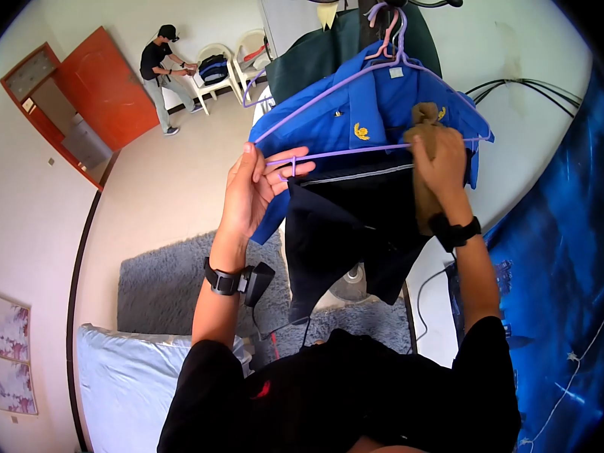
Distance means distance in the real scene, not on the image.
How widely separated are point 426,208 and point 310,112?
0.259m

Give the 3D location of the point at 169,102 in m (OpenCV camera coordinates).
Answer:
(-1.702, -1.671, 2.373)

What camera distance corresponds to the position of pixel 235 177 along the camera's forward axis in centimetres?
26.8

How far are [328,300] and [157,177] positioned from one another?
7.358ft

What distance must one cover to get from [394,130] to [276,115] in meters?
0.209

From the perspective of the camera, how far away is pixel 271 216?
449 mm

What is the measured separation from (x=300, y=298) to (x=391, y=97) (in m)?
0.593

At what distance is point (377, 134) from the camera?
0.317 m

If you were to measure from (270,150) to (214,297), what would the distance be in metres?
0.231

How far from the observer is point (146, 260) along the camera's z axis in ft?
5.574

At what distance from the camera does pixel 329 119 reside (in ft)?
1.055

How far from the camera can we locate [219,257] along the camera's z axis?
0.985ft

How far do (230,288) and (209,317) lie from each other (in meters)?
0.059

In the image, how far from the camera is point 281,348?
1.257m

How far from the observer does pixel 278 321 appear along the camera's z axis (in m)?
1.336

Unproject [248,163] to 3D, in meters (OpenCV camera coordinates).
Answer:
(-0.063, -0.075, 0.264)

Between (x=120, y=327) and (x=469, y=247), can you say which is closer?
(x=469, y=247)

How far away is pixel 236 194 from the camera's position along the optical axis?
0.878 ft

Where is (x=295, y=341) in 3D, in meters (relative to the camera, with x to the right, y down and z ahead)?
(-0.034, 0.687, 1.271)
